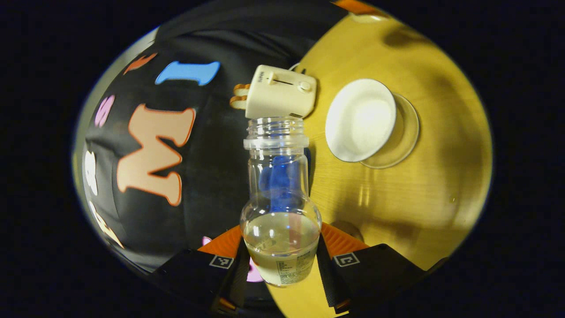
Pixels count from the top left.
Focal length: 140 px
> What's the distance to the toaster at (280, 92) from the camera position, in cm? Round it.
Around 28 cm.
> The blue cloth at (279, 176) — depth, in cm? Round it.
Around 9 cm.
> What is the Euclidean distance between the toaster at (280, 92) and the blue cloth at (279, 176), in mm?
Around 272 mm.
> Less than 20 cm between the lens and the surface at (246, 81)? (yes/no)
No.
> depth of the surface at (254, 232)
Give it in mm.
Around 85 mm.
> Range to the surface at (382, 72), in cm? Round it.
Around 13 cm.
